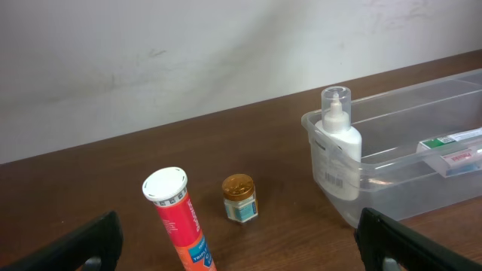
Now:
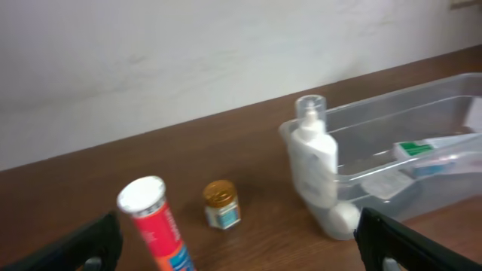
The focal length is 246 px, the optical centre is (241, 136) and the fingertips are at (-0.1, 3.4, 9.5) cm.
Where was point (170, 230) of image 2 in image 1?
[192, 221]
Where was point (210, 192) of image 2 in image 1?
[229, 185]
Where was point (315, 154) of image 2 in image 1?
[339, 145]
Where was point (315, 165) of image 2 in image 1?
[339, 155]
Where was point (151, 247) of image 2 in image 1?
[172, 237]
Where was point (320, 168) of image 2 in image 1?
[343, 159]
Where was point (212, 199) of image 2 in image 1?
[231, 192]
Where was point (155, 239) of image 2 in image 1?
[176, 229]
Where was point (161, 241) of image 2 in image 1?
[182, 231]
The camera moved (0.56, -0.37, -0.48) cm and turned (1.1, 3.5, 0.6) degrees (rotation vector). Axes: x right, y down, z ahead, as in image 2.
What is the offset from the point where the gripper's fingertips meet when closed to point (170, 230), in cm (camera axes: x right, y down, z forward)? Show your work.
In image 1: (192, 221)
Lens distortion: small
Corrected for the turn = (192, 221) rotated by (-1.1, -3.5, -0.6) degrees = (177, 228)
Parallax in x = 177 - 170 = 7 px, too small to triangulate
Depth ~ 19.2 cm
Right of the camera ~ -5.6 cm
Down from the camera ~ 7.5 cm
From the fingertips = (right, down, depth) - fingertips = (-5.6, 7.5, 19.2) - (-0.1, 3.4, 9.5) = (-5.5, 4.1, 9.7) cm
Would the fingertips close on that exact spot? no
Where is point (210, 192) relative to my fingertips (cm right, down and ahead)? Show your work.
In image 1: (229, 185)
Lens distortion: small
Corrected for the turn = (229, 185) rotated by (-1.1, -3.5, -0.6) degrees = (214, 190)
Parallax in x = 214 - 210 = 4 px, too small to triangulate
Depth ~ 30.0 cm
Right of the camera = (x - centre x) * depth / focal length = (210 - 241) * 30.0 / 246 = -3.8 cm
Down from the camera = (y - centre y) * depth / focal length = (192 - 136) * 30.0 / 246 = 6.8 cm
From the fingertips = (right, down, depth) - fingertips = (-3.8, 6.8, 30.0) - (-0.1, 3.4, 9.5) = (-3.7, 3.4, 20.5) cm
Would the fingertips close on that exact spot? no
